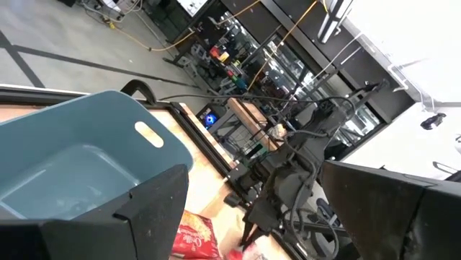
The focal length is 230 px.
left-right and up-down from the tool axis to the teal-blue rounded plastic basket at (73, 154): Left by 28cm and down by 11cm.
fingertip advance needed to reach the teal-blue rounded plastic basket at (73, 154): 25cm.
